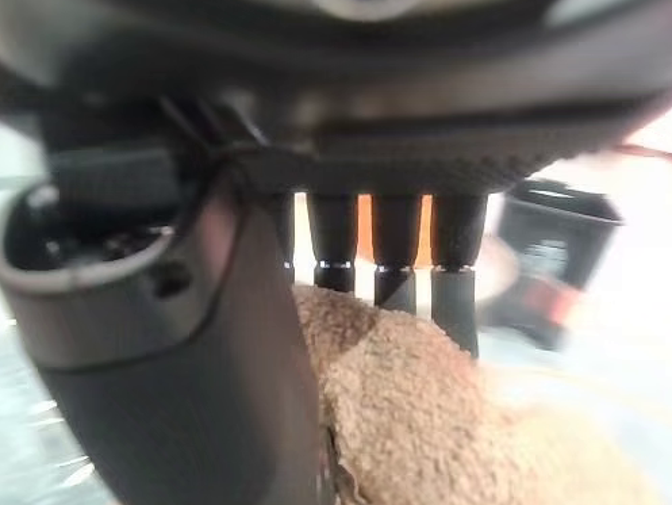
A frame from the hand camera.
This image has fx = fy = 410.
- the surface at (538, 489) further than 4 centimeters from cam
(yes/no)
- yes
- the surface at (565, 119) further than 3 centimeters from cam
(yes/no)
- yes
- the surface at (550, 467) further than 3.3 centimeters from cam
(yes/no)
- yes
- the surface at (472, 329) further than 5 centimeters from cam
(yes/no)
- yes
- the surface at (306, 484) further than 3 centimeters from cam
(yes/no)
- yes
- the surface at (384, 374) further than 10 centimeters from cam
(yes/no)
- no
